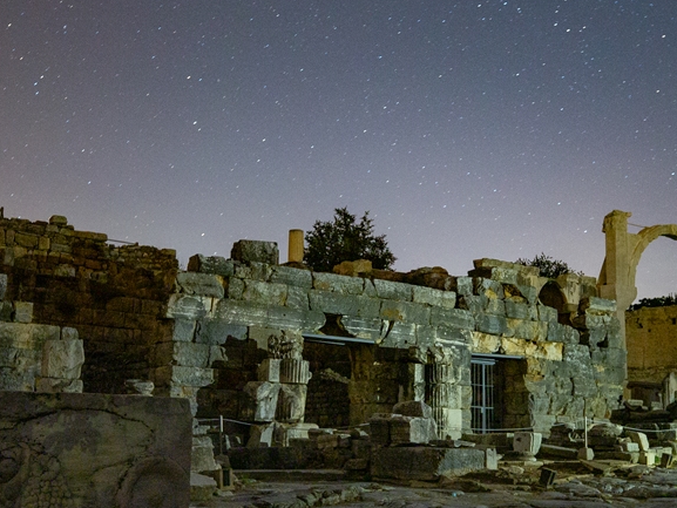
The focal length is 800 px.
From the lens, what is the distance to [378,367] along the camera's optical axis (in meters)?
16.4

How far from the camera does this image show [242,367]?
553 inches

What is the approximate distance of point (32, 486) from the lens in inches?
118

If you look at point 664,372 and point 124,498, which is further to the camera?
point 664,372

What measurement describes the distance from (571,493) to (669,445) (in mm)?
6551

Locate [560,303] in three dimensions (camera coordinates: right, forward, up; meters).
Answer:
(5.48, 19.38, -1.23)

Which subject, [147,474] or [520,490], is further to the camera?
[520,490]

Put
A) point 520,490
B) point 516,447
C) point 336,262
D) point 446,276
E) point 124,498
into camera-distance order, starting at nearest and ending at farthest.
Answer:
point 124,498 < point 520,490 < point 516,447 < point 446,276 < point 336,262

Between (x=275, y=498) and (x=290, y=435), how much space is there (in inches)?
185

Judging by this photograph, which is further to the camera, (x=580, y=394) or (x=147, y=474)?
(x=580, y=394)

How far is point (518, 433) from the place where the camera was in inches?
547

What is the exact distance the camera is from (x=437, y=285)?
17097 millimetres

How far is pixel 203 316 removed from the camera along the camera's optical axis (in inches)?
535

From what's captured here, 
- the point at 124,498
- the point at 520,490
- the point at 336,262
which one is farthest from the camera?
the point at 336,262

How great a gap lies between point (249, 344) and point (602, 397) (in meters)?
9.33

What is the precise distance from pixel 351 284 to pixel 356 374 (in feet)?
7.52

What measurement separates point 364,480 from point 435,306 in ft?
19.2

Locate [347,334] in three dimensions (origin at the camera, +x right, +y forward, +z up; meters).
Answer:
(0.19, 15.20, -1.57)

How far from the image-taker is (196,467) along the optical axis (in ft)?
31.2

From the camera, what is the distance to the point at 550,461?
13.3m

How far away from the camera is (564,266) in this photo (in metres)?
44.9

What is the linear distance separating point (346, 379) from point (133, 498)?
1620 cm

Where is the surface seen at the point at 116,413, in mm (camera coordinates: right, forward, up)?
(-862, 3143, -628)
